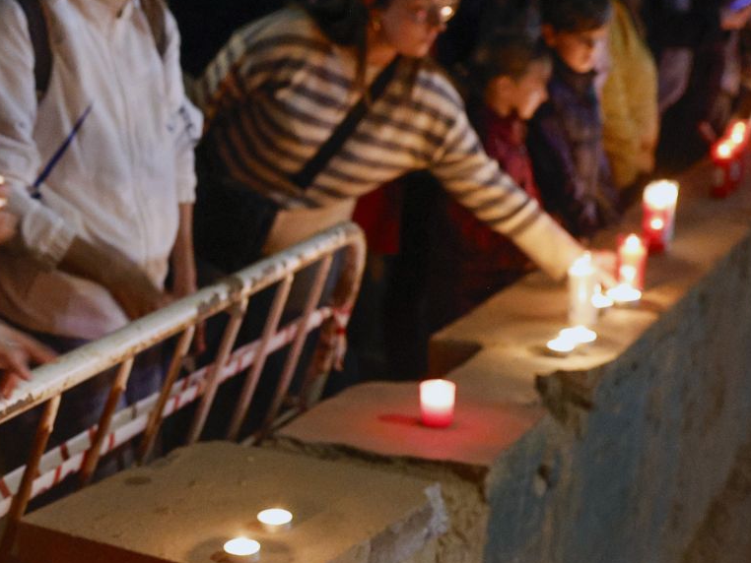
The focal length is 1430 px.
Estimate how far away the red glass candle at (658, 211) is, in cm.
495.3
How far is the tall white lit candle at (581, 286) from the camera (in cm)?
408.6
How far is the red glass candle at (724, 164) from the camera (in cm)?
587.5
